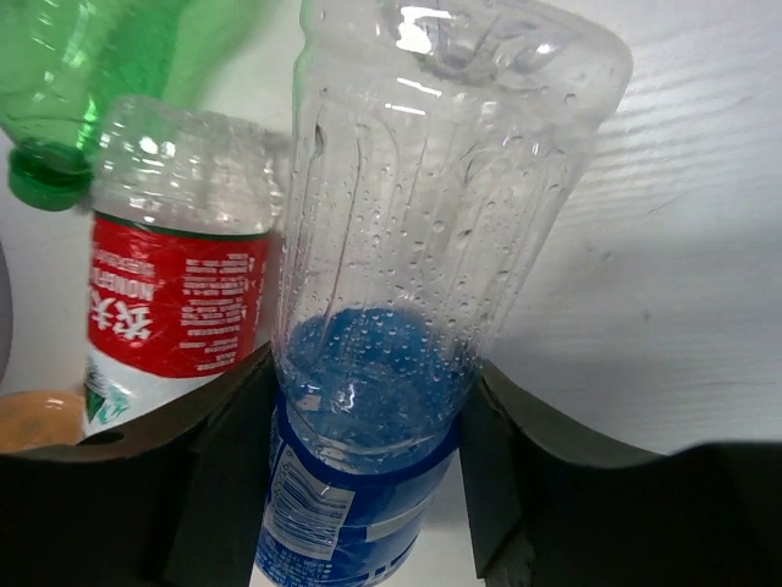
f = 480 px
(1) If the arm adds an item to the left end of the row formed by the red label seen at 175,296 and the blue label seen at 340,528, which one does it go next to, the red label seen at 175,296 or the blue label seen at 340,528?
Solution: the red label
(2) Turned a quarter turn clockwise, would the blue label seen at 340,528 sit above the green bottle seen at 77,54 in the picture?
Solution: no
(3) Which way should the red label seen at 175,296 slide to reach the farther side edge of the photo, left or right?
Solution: right
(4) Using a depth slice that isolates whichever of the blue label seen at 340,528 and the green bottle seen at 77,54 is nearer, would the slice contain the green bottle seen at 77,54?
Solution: no
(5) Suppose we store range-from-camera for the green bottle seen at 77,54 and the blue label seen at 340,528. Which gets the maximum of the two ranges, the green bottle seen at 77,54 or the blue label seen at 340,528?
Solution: the green bottle
